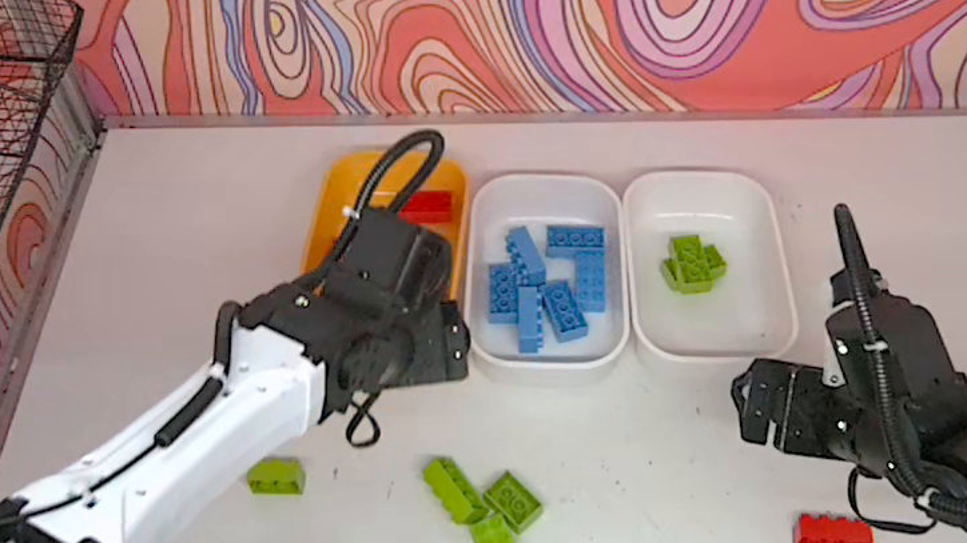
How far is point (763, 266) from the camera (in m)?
1.084
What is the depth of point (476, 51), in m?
1.222
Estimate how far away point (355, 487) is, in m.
0.936
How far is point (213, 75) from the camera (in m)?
1.239
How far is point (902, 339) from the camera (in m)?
0.615
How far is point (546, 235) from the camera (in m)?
1.099
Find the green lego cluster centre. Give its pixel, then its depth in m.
(497, 516), 0.890 m
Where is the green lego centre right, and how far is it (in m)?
(699, 279), 1.038 m
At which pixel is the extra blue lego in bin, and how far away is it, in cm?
(593, 268), 107.8 cm
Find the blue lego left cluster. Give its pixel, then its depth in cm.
(502, 283), 105.1 cm
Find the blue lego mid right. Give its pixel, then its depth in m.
(561, 240), 1.088 m
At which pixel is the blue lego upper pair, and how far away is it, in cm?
(526, 267), 106.4 cm
